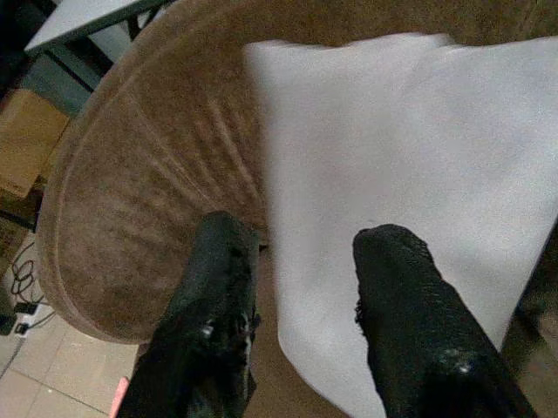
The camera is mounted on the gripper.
In the comparison between point [263, 154] and point [485, 25], the closer to the camera is point [485, 25].
Seen from the camera, point [470, 30] lies at a depth of 11.6 in.
The scene depth at point [416, 68] is 10.6 in.
The actual distance between point [263, 154] and point [485, 25] is close to 10.6 in.
Of point [136, 320] and point [329, 93], the more distant from the viewpoint is point [136, 320].
In camera coordinates, point [222, 308] has a depth of 2.4 in.
Point [416, 68] lies at a distance from point [136, 320] of about 21.0 in.
